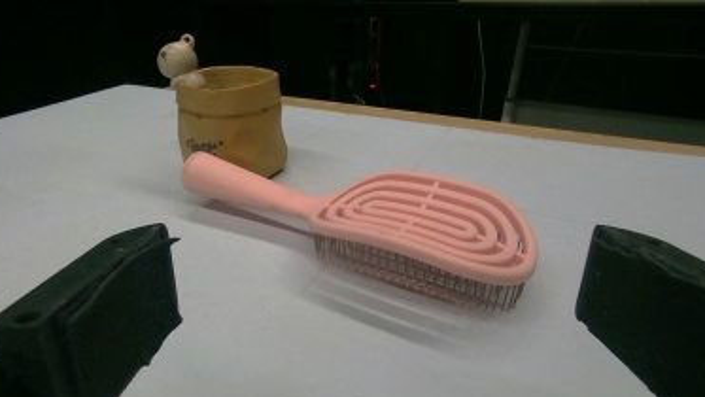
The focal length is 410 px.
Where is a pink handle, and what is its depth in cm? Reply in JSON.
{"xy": [216, 178], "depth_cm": 26.4}
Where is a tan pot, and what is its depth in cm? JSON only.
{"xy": [229, 108], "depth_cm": 28.1}
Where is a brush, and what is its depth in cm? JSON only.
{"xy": [418, 229], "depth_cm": 20.0}
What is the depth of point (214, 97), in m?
0.277
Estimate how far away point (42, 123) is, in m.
0.473
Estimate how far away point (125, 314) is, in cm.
7.0
